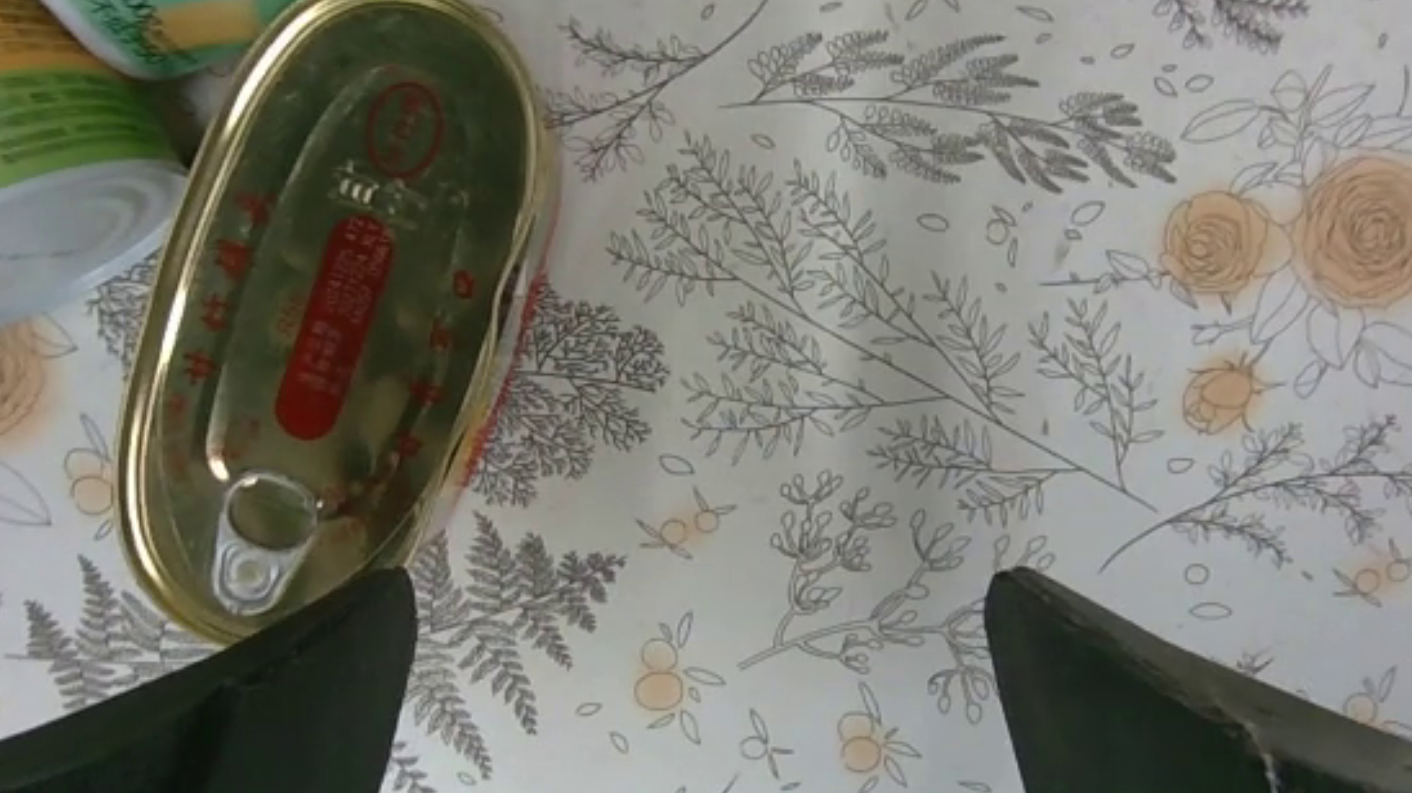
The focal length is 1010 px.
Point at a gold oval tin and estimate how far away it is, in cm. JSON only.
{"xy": [369, 209], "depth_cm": 21.1}
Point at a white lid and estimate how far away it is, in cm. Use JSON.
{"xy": [24, 248], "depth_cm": 20.4}
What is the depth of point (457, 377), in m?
0.216
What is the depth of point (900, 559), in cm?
26.5
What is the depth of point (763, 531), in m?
0.263
